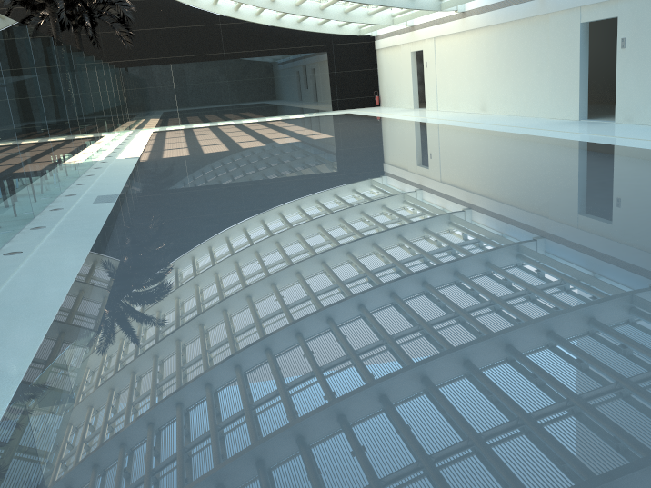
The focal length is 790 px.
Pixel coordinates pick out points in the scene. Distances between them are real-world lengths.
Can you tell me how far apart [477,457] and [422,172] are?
395 inches

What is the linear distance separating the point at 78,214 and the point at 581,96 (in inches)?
530

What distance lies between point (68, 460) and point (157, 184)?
1146cm

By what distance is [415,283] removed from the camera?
6035mm

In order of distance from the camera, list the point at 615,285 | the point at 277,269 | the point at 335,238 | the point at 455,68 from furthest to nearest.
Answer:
the point at 455,68
the point at 335,238
the point at 277,269
the point at 615,285

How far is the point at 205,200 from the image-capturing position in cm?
1189

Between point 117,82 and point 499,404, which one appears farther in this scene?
point 117,82

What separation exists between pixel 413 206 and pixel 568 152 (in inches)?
214

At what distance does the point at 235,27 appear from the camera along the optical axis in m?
38.5

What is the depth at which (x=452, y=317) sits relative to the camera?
510 cm

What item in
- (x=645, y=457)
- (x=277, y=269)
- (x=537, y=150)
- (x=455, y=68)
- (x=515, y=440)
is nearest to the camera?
(x=645, y=457)

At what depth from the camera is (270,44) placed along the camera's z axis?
1531 inches

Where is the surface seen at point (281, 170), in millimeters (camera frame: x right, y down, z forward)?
(-808, -1330, 15108)

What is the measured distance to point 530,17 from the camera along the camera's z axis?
2258 cm

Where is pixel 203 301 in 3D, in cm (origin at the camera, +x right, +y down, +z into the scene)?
(-93, 44, 612)

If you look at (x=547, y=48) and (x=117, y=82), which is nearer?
(x=547, y=48)

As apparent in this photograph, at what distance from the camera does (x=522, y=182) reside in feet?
35.6

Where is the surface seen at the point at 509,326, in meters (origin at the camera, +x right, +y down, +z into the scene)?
(1.13, 0.51, 4.81)

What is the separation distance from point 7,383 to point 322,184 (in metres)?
8.22

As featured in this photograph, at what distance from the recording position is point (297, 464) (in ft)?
10.7

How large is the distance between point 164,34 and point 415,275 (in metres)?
34.1

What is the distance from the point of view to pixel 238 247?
26.6 feet

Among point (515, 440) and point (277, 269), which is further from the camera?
point (277, 269)
